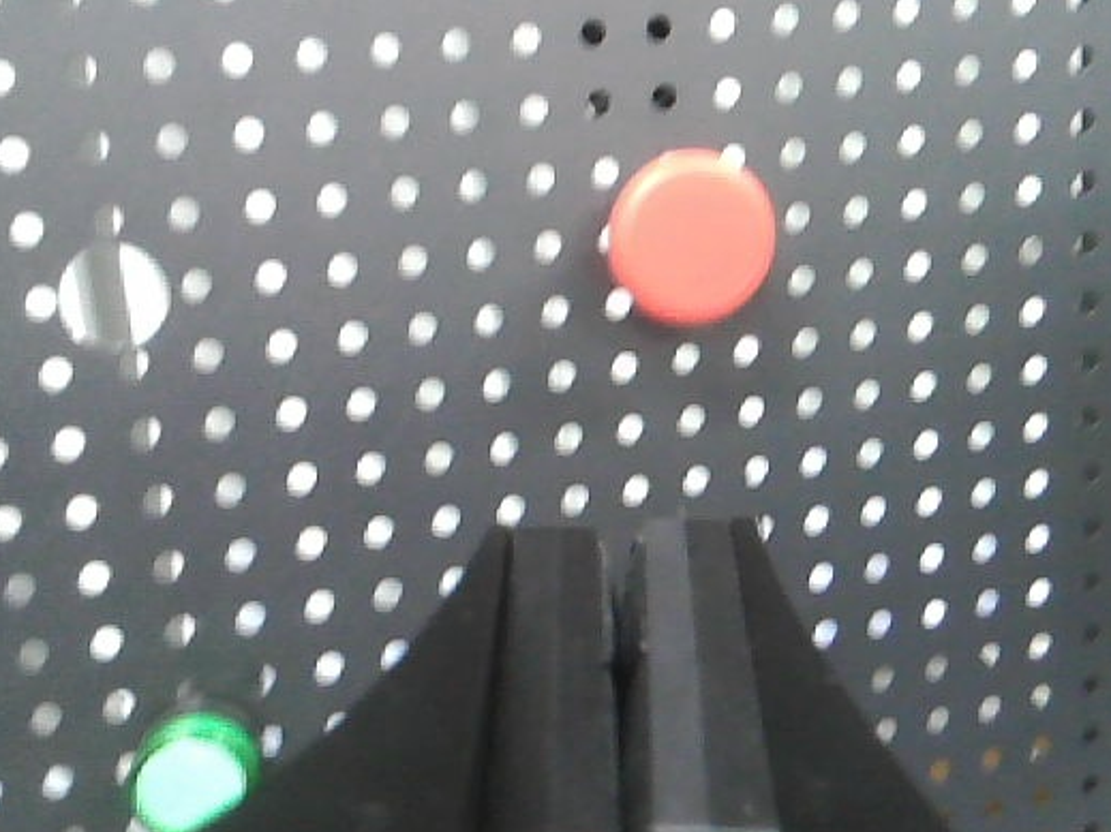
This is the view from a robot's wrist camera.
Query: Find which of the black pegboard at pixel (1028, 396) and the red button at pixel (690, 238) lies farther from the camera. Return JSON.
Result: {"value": "black pegboard"}
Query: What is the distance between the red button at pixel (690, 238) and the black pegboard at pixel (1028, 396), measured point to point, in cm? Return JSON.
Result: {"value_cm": 11.0}
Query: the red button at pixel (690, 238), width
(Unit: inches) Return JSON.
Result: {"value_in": 1.6}
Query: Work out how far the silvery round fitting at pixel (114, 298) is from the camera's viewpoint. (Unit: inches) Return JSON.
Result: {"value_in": 9.2}
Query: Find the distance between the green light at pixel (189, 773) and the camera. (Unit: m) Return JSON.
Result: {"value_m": 0.245}
